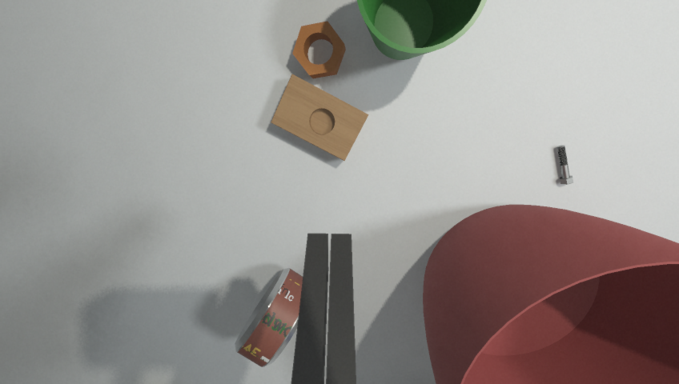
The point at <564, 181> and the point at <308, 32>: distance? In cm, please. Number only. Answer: 26
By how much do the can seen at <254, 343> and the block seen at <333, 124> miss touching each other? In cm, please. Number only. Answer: 12
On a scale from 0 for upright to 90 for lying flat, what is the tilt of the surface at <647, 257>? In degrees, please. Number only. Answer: 0
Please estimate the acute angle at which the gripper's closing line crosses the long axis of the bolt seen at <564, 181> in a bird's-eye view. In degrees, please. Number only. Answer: 71
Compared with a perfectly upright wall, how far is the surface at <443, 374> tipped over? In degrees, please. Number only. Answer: 0
